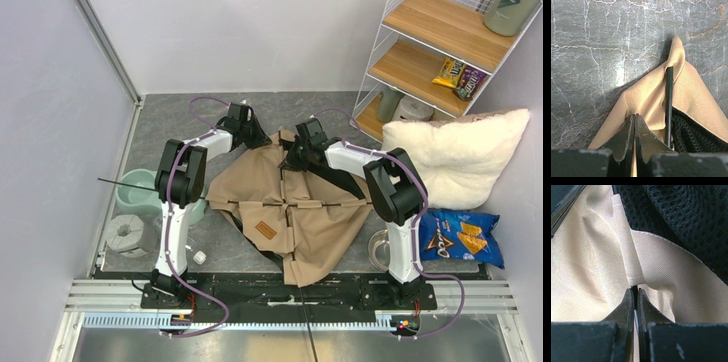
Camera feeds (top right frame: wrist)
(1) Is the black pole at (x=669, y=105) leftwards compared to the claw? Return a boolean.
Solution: false
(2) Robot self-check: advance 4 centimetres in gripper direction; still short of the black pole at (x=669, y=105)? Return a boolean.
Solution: false
